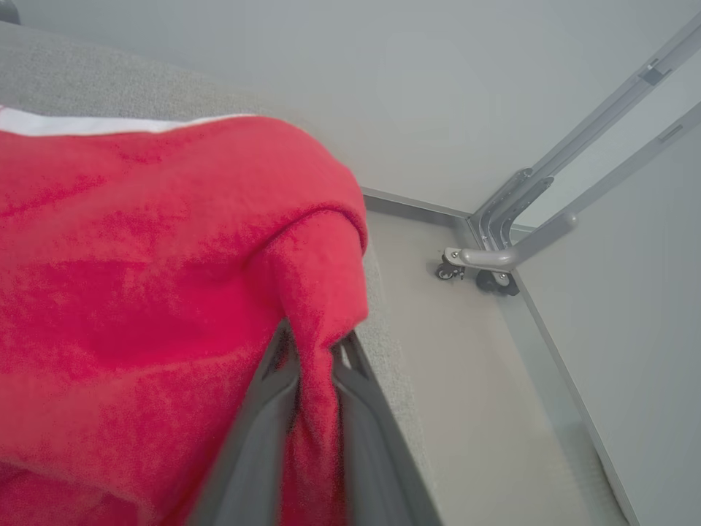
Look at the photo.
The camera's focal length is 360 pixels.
deeper of the point at (499, 364) and the point at (375, 322):
point at (499, 364)
measured distance the point at (499, 364) to the point at (459, 257) (inches):
9.5
measured depth of the point at (66, 90) (inches):
8.0
measured depth of the point at (425, 290) (inches):
31.5
more distant of the point at (556, 32) / the point at (459, 257):
point at (459, 257)
lens-to-point at (659, 86) distance (inches):
28.7
